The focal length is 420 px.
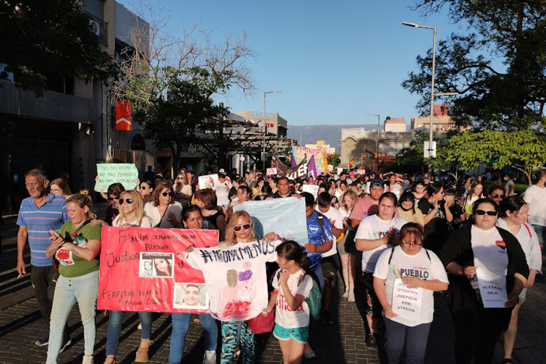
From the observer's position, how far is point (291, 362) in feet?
12.4

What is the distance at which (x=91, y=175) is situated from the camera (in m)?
20.3

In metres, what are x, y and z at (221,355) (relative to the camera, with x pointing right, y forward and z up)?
(-0.49, 4.02, -1.67)

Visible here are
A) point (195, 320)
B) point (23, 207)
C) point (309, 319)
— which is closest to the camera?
point (309, 319)

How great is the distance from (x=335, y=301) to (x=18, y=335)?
4414 millimetres

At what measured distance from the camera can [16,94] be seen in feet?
48.1

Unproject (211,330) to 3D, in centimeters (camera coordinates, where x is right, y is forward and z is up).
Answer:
(-62, 424, -151)

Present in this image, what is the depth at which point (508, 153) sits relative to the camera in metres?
17.0

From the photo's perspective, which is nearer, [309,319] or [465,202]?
[309,319]

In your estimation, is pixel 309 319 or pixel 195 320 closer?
pixel 309 319

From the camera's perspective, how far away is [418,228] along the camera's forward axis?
367 cm

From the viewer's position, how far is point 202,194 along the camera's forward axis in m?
5.82

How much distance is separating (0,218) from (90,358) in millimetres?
10488

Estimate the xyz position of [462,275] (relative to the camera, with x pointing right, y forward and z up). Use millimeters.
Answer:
(1723, 3816, -853)

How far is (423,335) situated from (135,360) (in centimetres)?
301

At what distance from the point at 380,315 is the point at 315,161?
1505cm

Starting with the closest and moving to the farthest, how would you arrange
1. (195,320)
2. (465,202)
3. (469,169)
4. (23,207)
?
(23,207) → (195,320) → (465,202) → (469,169)

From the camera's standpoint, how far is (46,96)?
16188 millimetres

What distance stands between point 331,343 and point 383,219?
166cm

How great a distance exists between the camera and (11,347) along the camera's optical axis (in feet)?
16.0

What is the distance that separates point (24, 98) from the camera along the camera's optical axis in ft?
49.5

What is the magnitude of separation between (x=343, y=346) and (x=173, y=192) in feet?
9.58

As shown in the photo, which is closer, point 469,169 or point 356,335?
point 356,335
